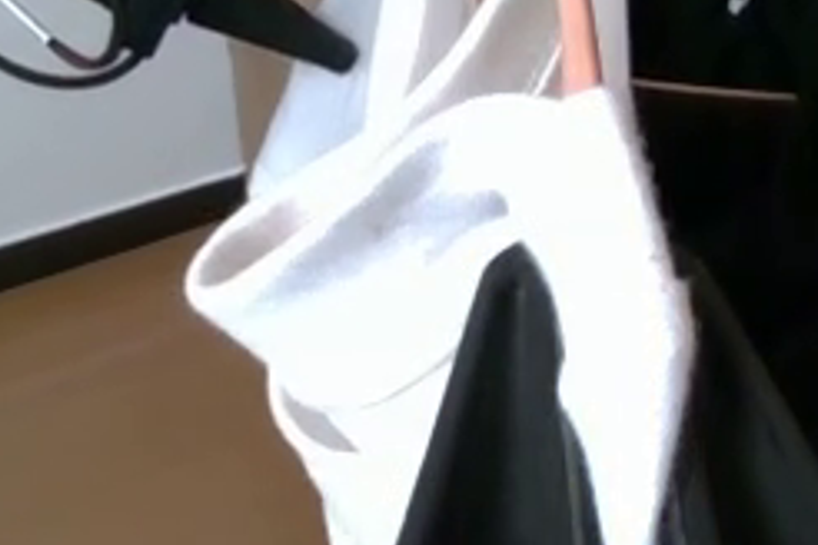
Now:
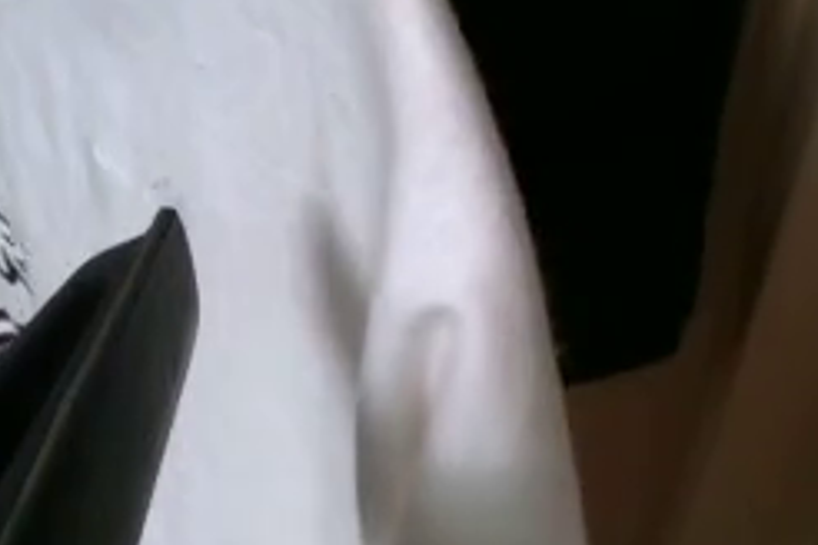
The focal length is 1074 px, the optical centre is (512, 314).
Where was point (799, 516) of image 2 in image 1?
out of view
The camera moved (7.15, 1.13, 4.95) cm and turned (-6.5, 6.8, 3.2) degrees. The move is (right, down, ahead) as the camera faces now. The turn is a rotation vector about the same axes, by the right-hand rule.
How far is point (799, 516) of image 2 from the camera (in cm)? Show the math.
In image 1: out of view, so can't triangulate
Estimated depth ≈ 100.8 cm
